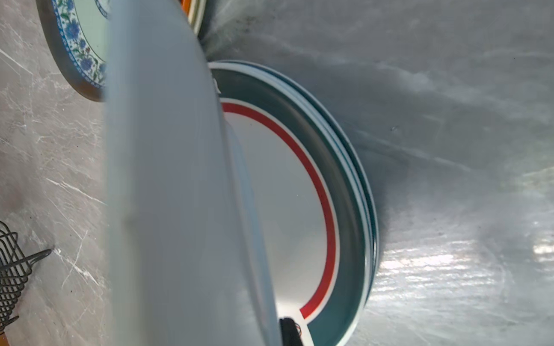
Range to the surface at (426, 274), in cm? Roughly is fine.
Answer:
About 15 cm from the camera.
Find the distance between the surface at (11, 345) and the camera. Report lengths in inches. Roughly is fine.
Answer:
Estimated at 22 in.
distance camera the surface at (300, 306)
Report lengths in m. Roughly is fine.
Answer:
Estimated at 0.16 m.
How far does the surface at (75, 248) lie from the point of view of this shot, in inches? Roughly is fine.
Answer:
13 in from the camera.
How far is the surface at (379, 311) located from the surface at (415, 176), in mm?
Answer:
About 77 mm apart.
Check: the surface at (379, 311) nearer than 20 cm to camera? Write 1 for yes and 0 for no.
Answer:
1
